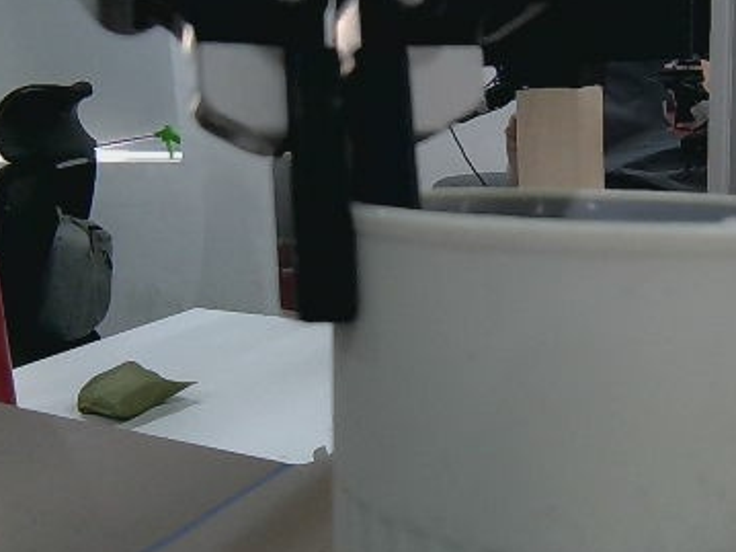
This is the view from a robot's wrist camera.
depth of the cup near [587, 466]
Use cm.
~11.3 cm
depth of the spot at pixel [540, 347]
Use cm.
~11.3 cm
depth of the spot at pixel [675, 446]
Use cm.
~11.2 cm
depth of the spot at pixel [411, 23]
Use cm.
~14.0 cm
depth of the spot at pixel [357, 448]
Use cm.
~13.5 cm
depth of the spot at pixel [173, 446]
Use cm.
~89.9 cm
